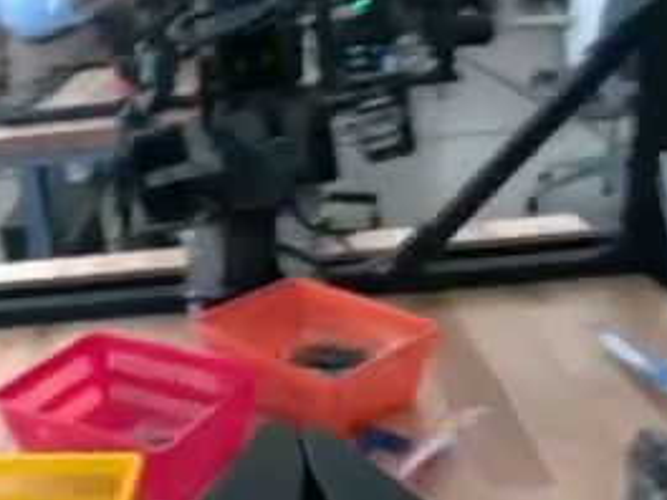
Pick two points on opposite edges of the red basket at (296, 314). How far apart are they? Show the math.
True span ≈ 16.8 cm
Edge pixels: (202, 315), (417, 388)
Span in pixels = sqrt((417 - 202)^2 + (388 - 315)^2) = 227 px
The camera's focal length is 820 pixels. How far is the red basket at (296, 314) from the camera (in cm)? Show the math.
Depth = focal length * true span / span in pixels = 820 * 16.8 / 227 = 60.7 cm
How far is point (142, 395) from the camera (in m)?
0.60
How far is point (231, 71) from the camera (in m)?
0.53
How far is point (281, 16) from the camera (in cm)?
53.2
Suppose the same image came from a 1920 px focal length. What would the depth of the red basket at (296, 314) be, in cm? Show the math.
Depth = focal length * true span / span in pixels = 1920 * 16.8 / 227 = 142.1 cm
